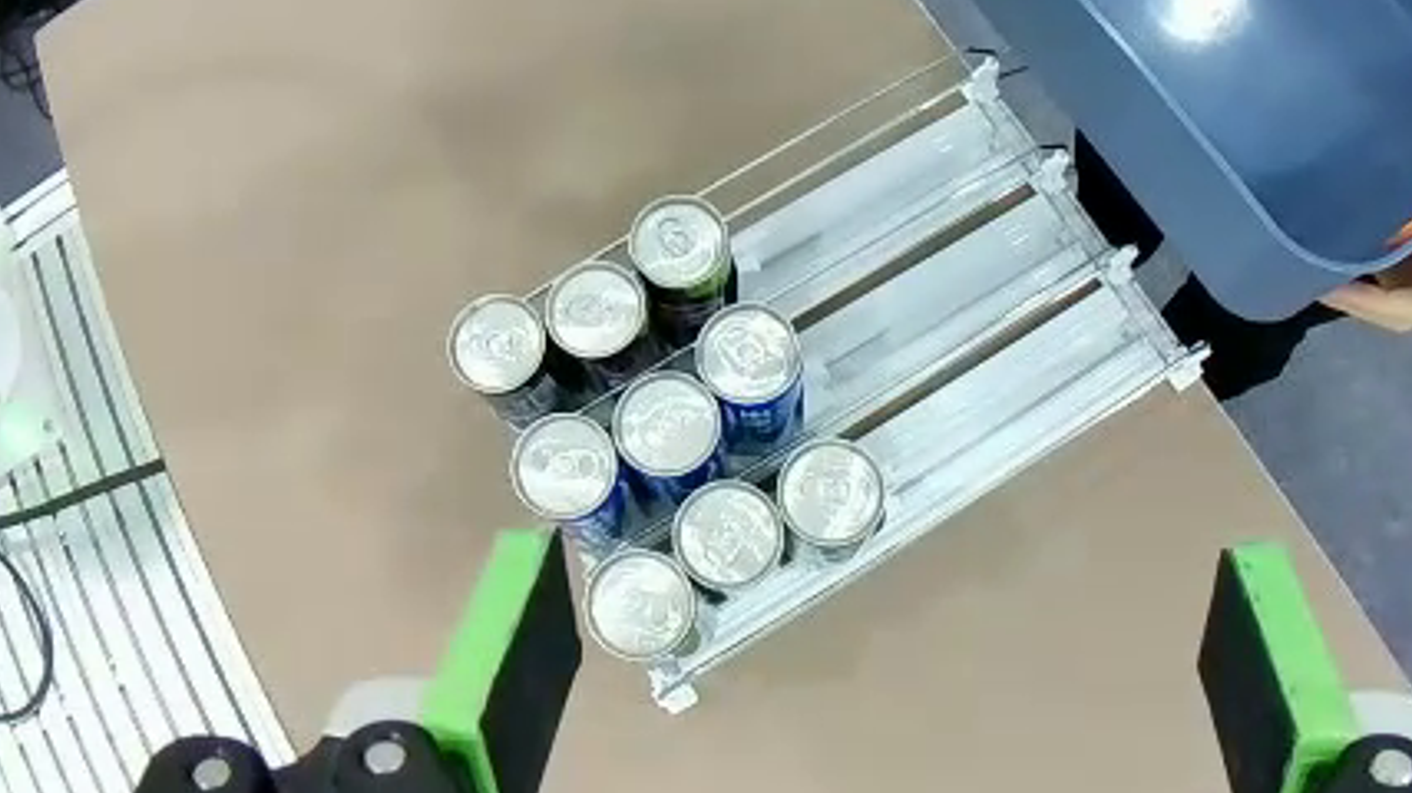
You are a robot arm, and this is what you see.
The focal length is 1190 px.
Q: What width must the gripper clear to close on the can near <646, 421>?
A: 2.0in
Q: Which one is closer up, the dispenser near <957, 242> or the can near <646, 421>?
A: the can
